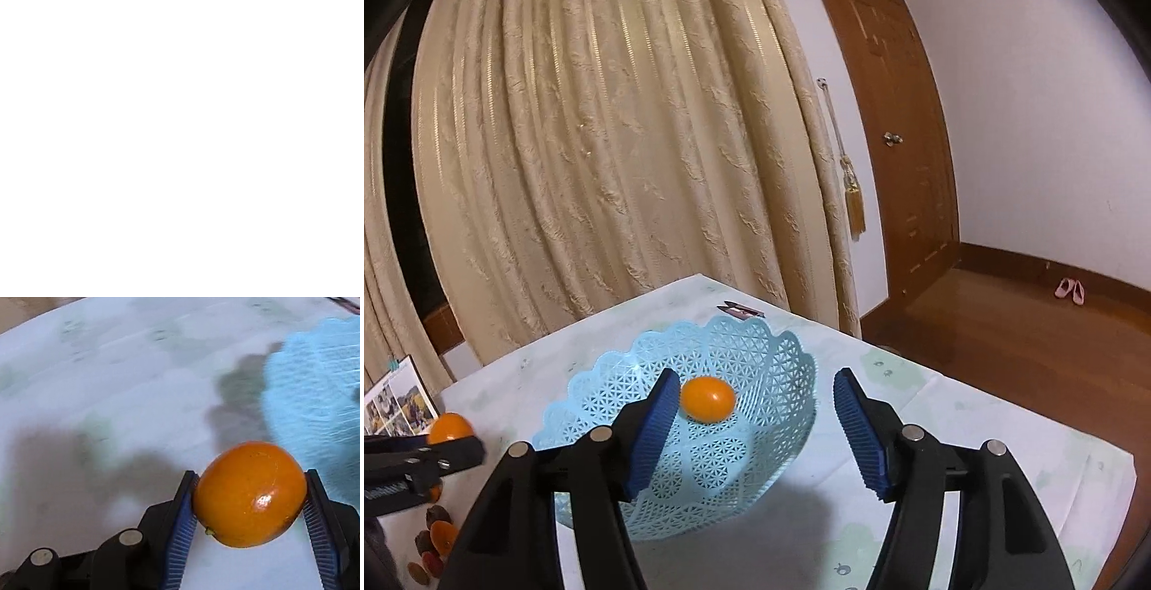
Straight-line distance, the counter at (x=103, y=379) to the spot at pixel (x=140, y=339), in cm? Tell me briefly.
Straight line: 7.2 centimeters.
Straight-line distance, the spot at pixel (x=189, y=342) to the spot at pixel (x=243, y=352), in cm? Tell me briefly.
Straight line: 6.3 centimeters.
Straight-line distance, the spot at pixel (x=260, y=466) to the spot at pixel (x=52, y=559), in cm? Tell me briefly.
Straight line: 7.1 centimeters.
Straight-line distance, the spot at pixel (x=310, y=302) to the spot at pixel (x=143, y=572), in cm? Tell me briefly.
Straight line: 39.9 centimeters.
Depth of the spot at pixel (x=189, y=342) from the viewer, in cm? Tell me briefly.
Somewhere near 33.3 centimeters.
